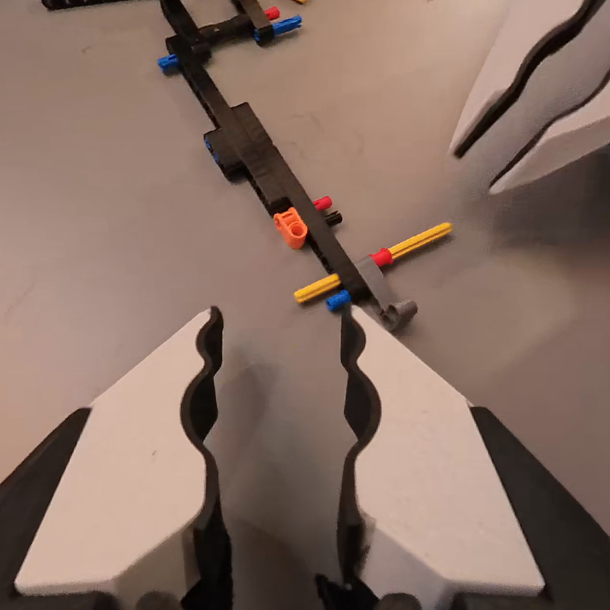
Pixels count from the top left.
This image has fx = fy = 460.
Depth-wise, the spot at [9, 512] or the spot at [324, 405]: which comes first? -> spot at [9, 512]
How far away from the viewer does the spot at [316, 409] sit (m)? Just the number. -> 0.159
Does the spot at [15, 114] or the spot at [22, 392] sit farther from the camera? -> spot at [15, 114]
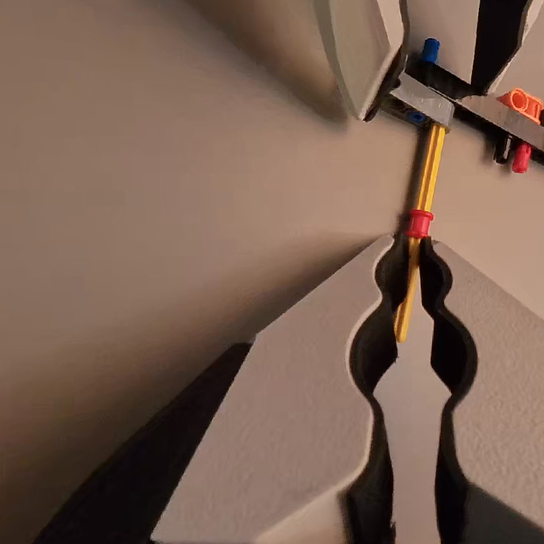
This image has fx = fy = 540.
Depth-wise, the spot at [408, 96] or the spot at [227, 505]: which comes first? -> spot at [227, 505]
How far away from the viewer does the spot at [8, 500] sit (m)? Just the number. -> 0.123
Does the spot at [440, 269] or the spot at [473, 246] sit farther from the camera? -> spot at [473, 246]
